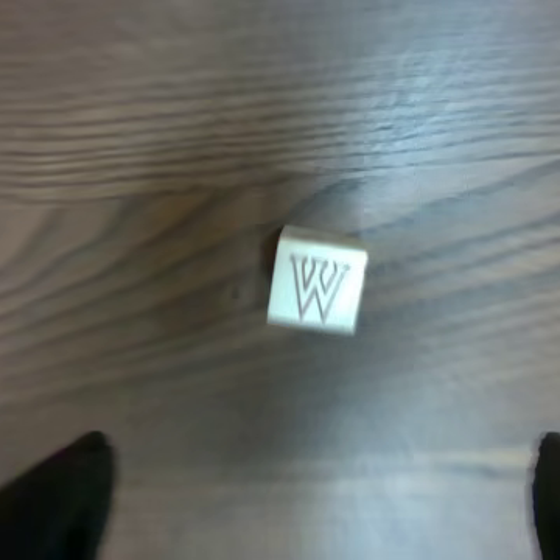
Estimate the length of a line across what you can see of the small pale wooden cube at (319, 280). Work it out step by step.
Physical span ≈ 3.0 cm
Edges: (274, 273), (361, 288)
Apparent span = √((361 − 274)² + (288 − 273)²) = 88 px
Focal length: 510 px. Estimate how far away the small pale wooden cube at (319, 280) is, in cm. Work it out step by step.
Depth = focal length × physical span / apparent span = 510 × 3.0 / 88 = 17.4 cm
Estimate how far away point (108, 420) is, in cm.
21.6
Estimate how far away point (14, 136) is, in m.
0.190
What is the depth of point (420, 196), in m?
0.194
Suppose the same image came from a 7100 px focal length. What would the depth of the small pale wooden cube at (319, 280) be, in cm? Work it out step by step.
Depth = focal length × physical span / apparent span = 7100 × 3.0 / 88 = 242.0 cm
